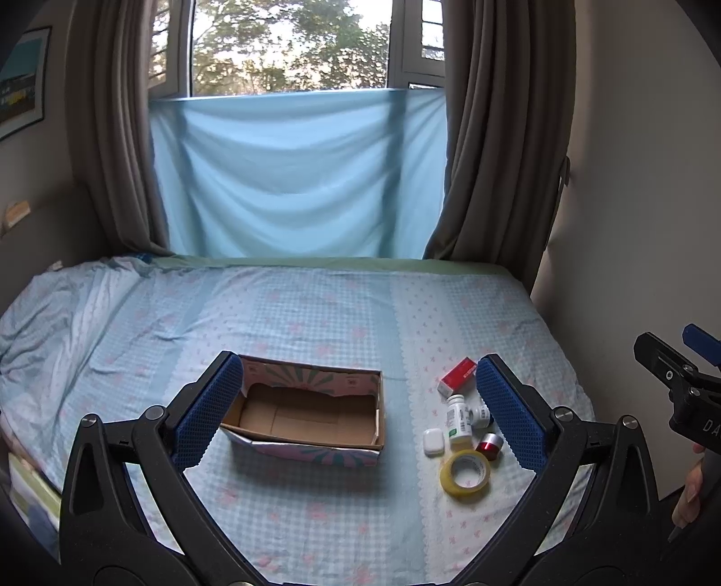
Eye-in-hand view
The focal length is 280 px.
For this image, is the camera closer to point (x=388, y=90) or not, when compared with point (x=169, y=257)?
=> Yes
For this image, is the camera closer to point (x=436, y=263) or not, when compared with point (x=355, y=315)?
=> No
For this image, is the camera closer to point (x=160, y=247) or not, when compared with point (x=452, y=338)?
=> No
